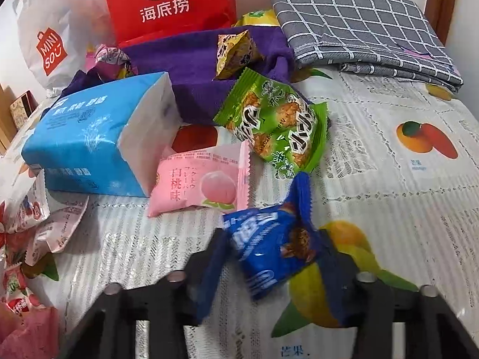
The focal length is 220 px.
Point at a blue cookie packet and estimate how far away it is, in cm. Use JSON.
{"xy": [274, 243], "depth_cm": 11.0}
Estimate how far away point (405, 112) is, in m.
0.211
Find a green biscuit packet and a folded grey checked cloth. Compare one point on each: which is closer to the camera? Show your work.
Green biscuit packet: pixel (279, 128), depth: about 14.3 cm
Folded grey checked cloth: pixel (365, 29), depth: about 29.2 cm
Comparison: 14.3 < 29.2
Answer: green biscuit packet
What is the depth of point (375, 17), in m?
0.304
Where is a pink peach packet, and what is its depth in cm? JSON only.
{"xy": [199, 184], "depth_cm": 12.7}
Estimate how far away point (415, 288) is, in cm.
10.1
